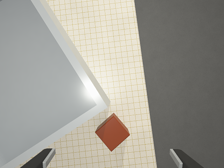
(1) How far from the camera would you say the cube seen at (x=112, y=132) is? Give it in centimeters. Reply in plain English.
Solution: Looking through the camera, the cube seen at (x=112, y=132) is about 17.2cm away.
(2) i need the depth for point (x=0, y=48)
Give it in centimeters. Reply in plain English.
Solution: Seen from the camera, point (x=0, y=48) lies at a depth of 21.2cm.
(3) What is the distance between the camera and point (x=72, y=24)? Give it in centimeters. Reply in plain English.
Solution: Measured from the camera, point (x=72, y=24) is 21.6cm away.
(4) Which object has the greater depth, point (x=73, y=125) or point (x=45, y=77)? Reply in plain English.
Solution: Of point (x=73, y=125) and point (x=45, y=77), the one with the larger depth is point (x=45, y=77).
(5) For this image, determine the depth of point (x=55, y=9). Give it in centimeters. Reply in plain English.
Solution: The depth of point (x=55, y=9) is 21.8cm.
